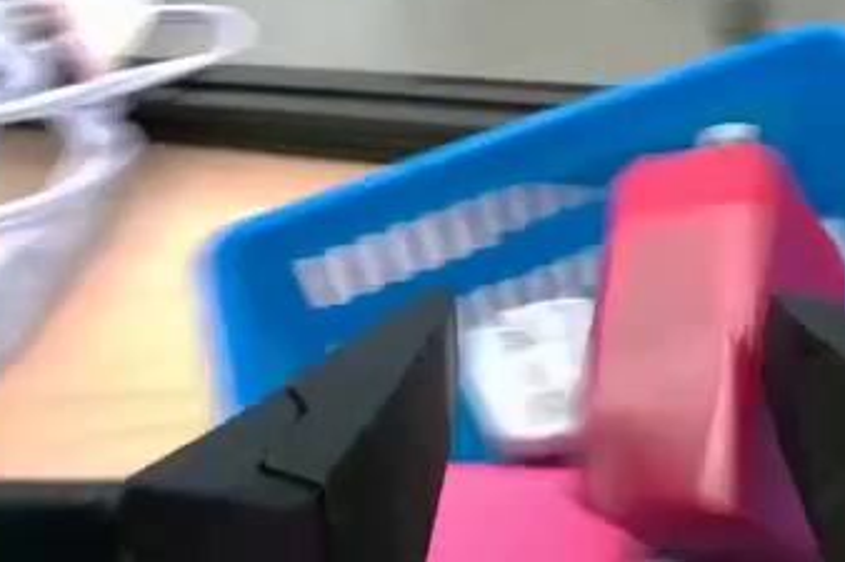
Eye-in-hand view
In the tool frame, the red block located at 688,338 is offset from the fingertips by 12 millimetres to the right, 6 millimetres down and 4 millimetres forward.
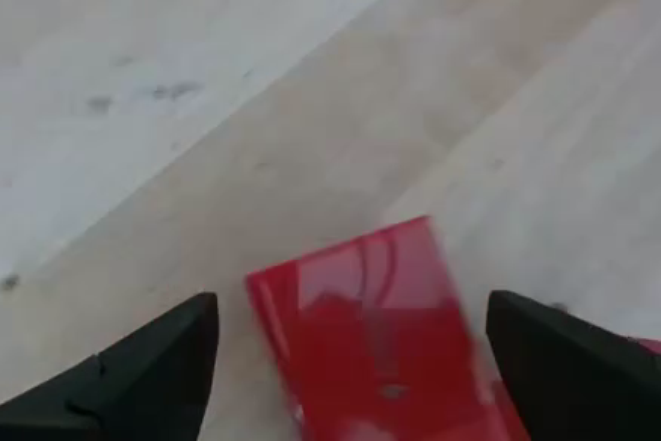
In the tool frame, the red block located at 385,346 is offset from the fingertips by 7 millimetres to the right, 6 millimetres down and 6 millimetres back.
